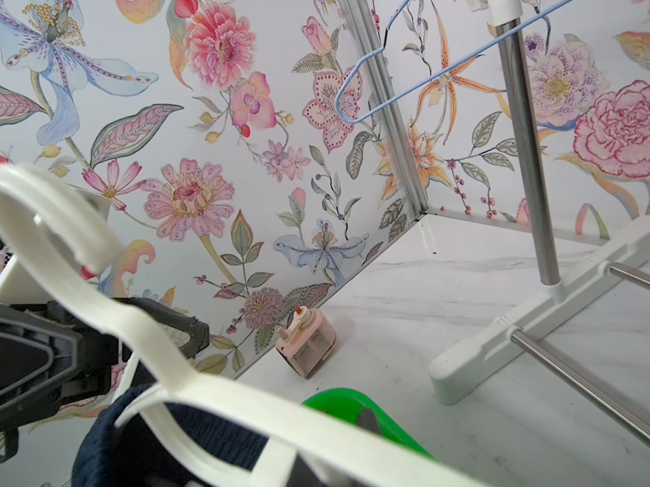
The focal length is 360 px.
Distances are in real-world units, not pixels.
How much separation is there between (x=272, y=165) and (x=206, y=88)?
17.0 centimetres

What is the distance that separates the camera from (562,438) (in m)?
0.36

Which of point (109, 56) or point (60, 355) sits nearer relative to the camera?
point (60, 355)

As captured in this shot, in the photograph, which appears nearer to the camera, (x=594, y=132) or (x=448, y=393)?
(x=448, y=393)

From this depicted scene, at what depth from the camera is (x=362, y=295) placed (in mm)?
696

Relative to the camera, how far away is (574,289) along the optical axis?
456mm

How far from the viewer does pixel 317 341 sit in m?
0.58

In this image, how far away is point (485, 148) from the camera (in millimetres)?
668

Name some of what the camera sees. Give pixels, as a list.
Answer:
- hanger (336, 443)

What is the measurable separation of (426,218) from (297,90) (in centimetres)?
38.4

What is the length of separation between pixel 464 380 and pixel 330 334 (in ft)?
0.74

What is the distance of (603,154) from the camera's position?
512 millimetres

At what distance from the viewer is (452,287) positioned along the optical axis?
1.991ft

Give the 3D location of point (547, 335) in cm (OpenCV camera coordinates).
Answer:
(29.0, 11.1, 45.7)

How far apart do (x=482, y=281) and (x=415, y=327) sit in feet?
0.45

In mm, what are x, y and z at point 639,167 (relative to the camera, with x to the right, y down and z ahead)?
(446, -101, 485)

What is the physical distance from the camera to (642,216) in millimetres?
491

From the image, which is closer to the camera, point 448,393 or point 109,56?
point 448,393
